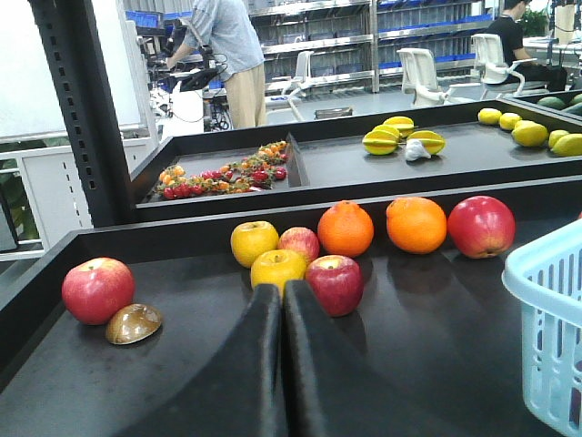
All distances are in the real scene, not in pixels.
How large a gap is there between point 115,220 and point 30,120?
3.362 ft

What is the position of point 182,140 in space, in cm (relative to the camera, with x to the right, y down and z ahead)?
(-33.7, -21.1, 157.5)

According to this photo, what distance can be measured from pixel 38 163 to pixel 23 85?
307 millimetres

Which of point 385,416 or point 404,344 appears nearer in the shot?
point 385,416

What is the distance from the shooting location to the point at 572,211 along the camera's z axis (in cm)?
82.8

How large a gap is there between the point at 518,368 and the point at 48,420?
510mm

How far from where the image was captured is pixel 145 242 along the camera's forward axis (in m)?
0.825

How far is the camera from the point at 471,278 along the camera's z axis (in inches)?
26.44

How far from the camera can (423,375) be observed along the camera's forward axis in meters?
0.495

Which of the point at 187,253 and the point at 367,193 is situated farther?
the point at 367,193

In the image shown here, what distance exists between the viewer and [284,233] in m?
0.752

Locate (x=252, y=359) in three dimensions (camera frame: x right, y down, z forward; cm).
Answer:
(-0.5, 2.8, 8.0)

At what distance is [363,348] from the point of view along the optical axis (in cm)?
54.8

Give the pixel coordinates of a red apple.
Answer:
(336, 283)

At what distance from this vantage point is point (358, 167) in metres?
1.247

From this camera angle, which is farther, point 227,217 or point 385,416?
point 227,217

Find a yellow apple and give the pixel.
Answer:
[277,266]

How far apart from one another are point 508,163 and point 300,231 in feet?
2.262

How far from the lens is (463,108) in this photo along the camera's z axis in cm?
156.6
